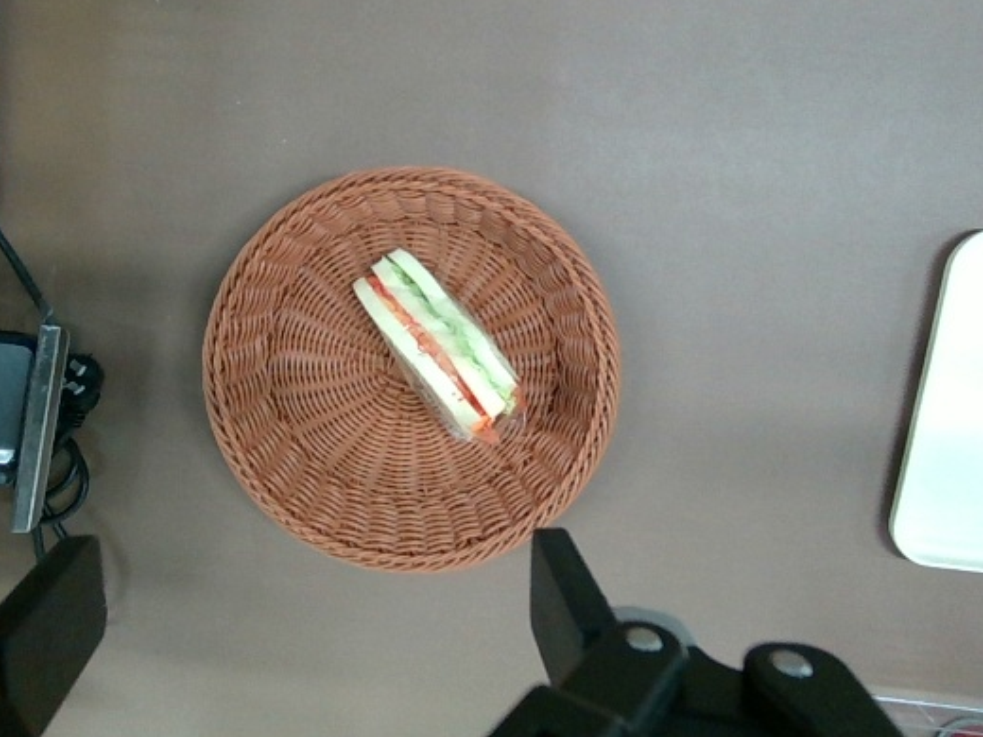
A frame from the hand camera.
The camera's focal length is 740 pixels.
Sliding the basket @ (288,409) straight sideways out of the frame, which way is the shorter trip, right or left?

Left.

To centre the basket @ (288,409) in a zoomed-in view, which direction should the view window pan, right or left?

Left.

Drag the tray @ (968,418) horizontally toward the nearest side edge of the frame. Which of its sides is at the front, left or right?

Right.

